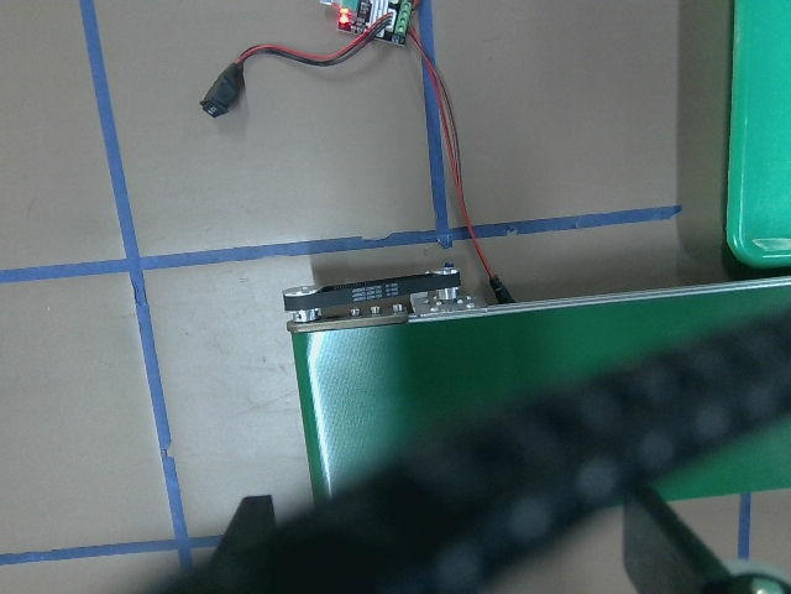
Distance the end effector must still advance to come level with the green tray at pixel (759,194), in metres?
0.291 metres
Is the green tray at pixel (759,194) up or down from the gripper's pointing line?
Up
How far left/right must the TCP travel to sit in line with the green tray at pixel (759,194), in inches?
Right by 10.2 inches
